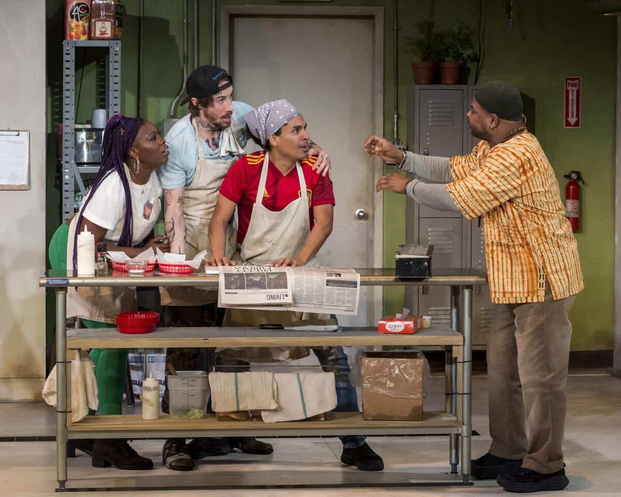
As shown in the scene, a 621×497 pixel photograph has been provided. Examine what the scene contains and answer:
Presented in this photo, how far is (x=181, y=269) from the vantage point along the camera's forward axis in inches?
264

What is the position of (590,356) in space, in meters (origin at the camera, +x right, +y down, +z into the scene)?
(2.00, 0.77, 12.16)

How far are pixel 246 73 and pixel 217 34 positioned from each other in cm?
43

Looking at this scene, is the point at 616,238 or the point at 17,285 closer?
the point at 17,285

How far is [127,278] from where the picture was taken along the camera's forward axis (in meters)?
6.45

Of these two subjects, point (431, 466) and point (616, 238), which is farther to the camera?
point (616, 238)

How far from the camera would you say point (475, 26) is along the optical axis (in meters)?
11.7

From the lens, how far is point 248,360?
739 cm

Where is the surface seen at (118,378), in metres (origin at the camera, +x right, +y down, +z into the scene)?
(-0.84, 0.56, 7.40)

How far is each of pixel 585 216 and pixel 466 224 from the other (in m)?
1.26

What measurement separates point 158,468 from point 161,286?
92 cm

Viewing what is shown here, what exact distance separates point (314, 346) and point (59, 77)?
478 cm

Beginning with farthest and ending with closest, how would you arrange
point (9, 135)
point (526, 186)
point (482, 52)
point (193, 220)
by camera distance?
point (482, 52) > point (9, 135) > point (193, 220) > point (526, 186)

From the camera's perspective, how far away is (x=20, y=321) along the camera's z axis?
9930mm

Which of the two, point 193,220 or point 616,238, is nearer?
point 193,220

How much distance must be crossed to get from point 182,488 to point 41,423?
2.37 metres

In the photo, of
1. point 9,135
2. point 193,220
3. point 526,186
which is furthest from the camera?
point 9,135

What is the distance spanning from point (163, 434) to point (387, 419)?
2.97ft

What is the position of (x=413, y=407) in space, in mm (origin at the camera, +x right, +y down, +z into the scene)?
(414, 636, 6816)

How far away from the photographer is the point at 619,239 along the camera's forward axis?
1200 centimetres

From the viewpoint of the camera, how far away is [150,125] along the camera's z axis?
750cm

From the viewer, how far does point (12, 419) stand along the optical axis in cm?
916

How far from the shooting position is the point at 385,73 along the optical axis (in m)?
11.7
